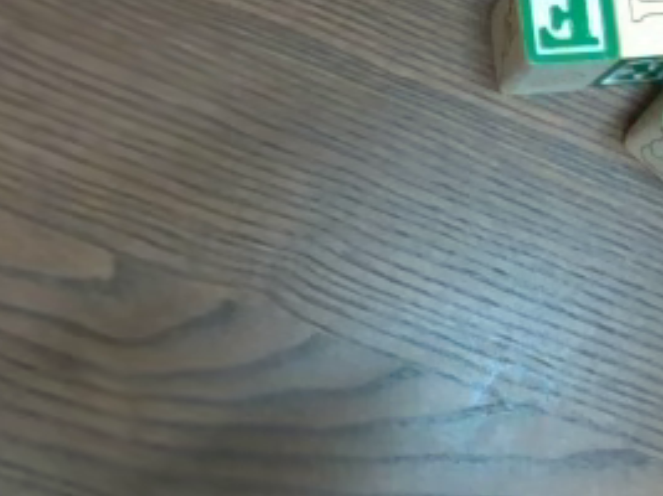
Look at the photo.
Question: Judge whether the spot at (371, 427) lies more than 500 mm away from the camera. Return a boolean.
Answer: False

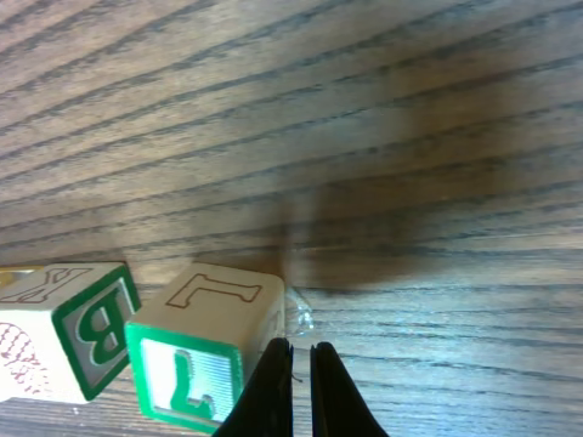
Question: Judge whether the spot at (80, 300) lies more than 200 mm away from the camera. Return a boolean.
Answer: False

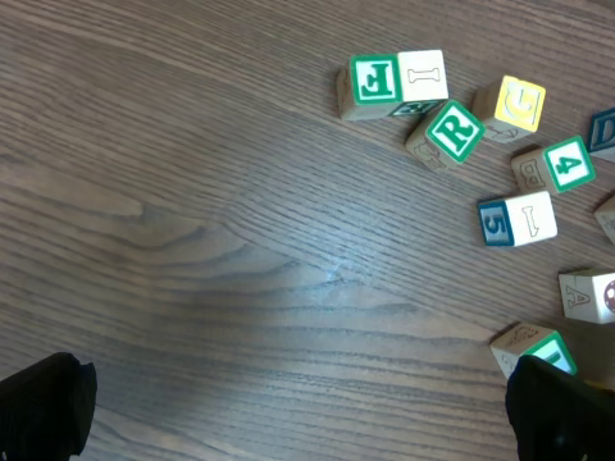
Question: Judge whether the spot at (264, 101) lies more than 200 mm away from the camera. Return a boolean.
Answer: True

